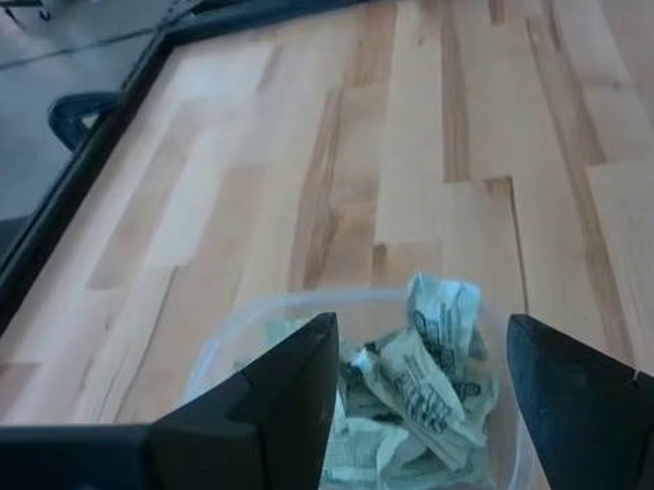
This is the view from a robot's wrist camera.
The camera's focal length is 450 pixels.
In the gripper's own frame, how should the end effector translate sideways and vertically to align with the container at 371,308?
The alignment correction needed for the container at 371,308 in the end effector's frame is 17 mm left and 61 mm down.

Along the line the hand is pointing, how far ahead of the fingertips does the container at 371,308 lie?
134 mm forward.

